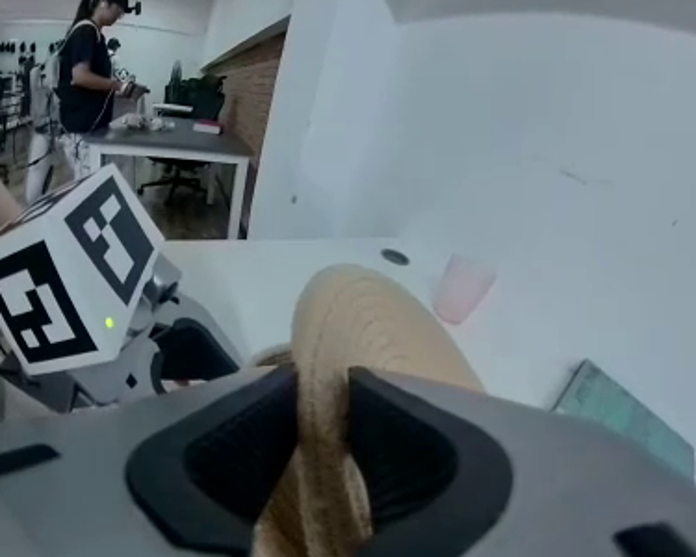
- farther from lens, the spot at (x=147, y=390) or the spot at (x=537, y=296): spot at (x=537, y=296)
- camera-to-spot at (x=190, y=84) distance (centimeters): 261.6
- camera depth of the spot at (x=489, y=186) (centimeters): 51.2
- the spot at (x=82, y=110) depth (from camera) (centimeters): 85.1
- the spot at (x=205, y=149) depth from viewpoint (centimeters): 114.0
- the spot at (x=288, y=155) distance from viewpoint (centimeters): 80.9
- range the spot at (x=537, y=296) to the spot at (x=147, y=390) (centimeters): 55.9
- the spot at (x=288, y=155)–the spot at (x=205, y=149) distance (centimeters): 63.9
